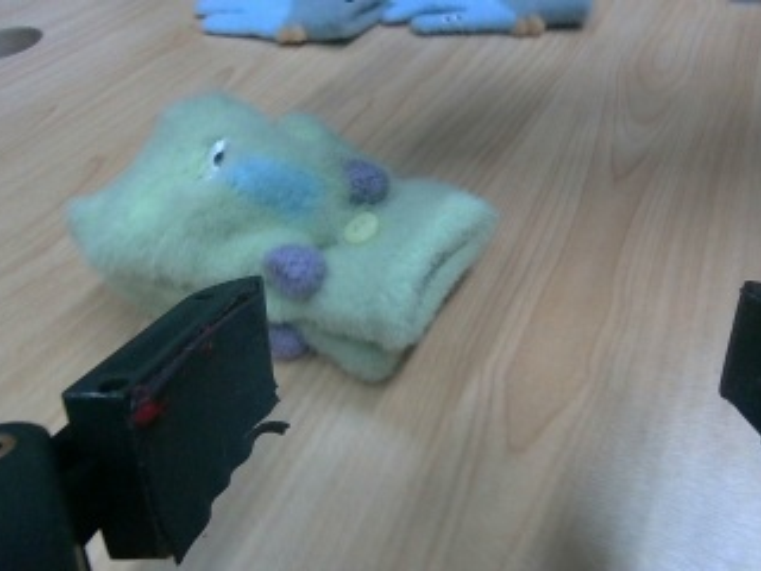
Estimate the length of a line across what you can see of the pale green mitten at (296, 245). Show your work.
Actual span ≈ 10.0 cm
Opposite edges: (131, 165), (435, 313)
Span in pixels = √((435 − 131)² + (313 − 165)²) = 338 px
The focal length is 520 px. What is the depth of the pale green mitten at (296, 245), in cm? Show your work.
Distance from the camera = focal length × actual span ÷ span in pixels = 520 × 10.0 ÷ 338 = 15.4 cm
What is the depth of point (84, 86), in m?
0.287
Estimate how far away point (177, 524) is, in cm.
6.8
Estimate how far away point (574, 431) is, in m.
0.144
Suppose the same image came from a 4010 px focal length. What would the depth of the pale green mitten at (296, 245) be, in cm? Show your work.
Distance from the camera = focal length × actual span ÷ span in pixels = 4010 × 10.0 ÷ 338 = 118.6 cm
